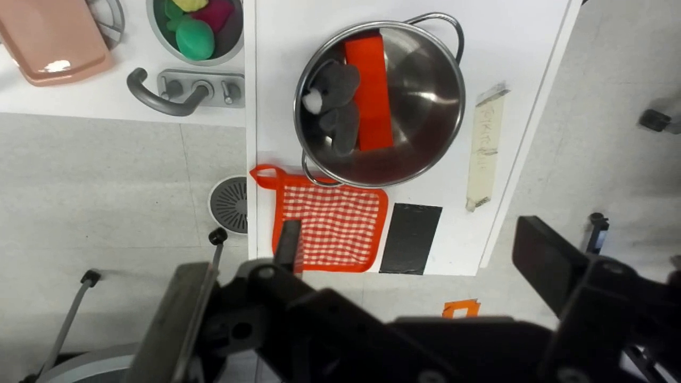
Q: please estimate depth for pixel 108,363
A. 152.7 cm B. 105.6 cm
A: B
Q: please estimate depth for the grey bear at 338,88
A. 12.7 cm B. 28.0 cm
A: B
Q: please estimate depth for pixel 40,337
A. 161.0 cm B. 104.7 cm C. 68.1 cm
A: A
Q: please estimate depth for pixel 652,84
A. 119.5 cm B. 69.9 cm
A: A
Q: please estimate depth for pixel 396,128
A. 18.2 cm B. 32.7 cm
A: B
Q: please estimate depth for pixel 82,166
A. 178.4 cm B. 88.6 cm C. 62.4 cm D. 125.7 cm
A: D
